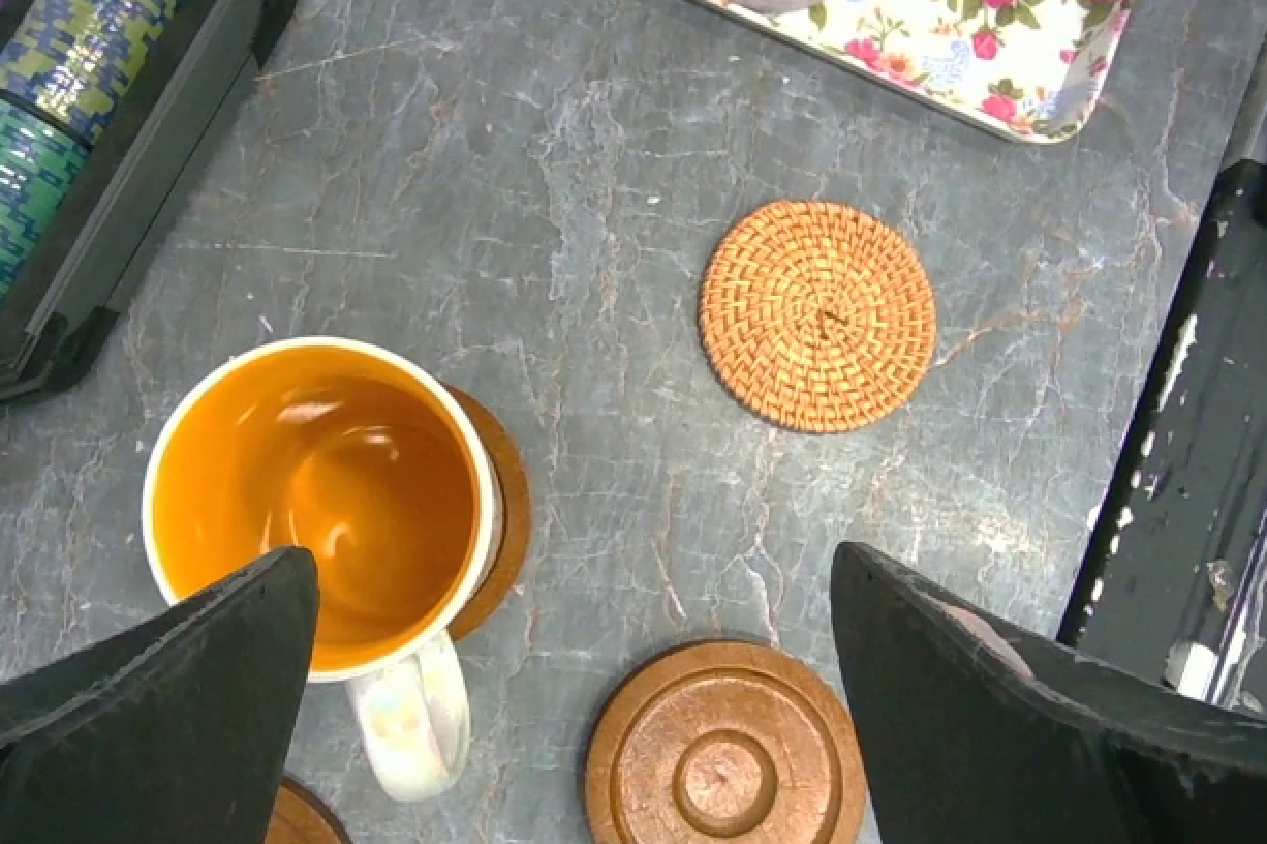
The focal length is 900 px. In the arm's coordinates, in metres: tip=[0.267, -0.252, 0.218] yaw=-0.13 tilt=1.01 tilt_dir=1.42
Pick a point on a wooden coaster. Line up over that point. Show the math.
Wooden coaster: pixel (819, 313)
Where the gripper would land: (556, 565)
Error right in the picture ≈ 0.109 m
Error up in the picture ≈ 0.102 m
Picture right, in the arm's axes = (cos(yaw), sin(yaw)) = (cos(-0.13), sin(-0.13)) = (0.992, -0.130)
Picture up, in the arm's axes = (-sin(yaw), cos(yaw)) = (0.130, 0.992)
Move = error right × picture right + error up × picture up = 0.109 × (0.992, -0.130) + 0.102 × (0.130, 0.992) = (0.121, 0.087) m
Target = tip + move = (0.267, -0.252) + (0.121, 0.087) = (0.388, -0.165) m
Distance to move = √(0.121² + 0.087²) = 0.149 m
Already lined up (within 0.02 m)? 0.149 ≥ 0.02, so no
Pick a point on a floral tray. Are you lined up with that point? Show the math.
Floral tray: pixel (982, 29)
Where the gripper would land: (556, 565)
Error right in the picture ≈ 0.188 m
Error up in the picture ≈ 0.230 m
Picture right, in the arm's axes = (cos(yaw), sin(yaw)) = (cos(-0.13), sin(-0.13)) = (0.992, -0.130)
Picture up, in the arm's axes = (-sin(yaw), cos(yaw)) = (0.130, 0.992)
Move = error right × picture right + error up × picture up = 0.188 × (0.992, -0.130) + 0.230 × (0.130, 0.992) = (0.216, 0.204) m
Target = tip + move = (0.267, -0.252) + (0.216, 0.204) = (0.483, -0.048) m
Distance to move = √(0.216² + 0.204²) = 0.297 m
Lined up (within 0.02 m)? 0.297 ≥ 0.02, so no
